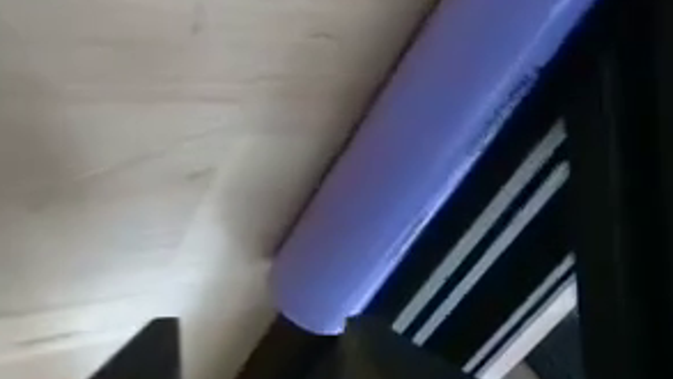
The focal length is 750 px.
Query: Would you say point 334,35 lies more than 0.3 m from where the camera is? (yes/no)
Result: No
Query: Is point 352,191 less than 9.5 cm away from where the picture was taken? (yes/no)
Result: No
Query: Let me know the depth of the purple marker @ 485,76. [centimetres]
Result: Depth: 11.5 cm.
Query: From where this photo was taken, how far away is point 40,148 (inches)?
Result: Around 3.6 in.
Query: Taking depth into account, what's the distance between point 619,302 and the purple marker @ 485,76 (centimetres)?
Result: Best guess: 3.8 cm.
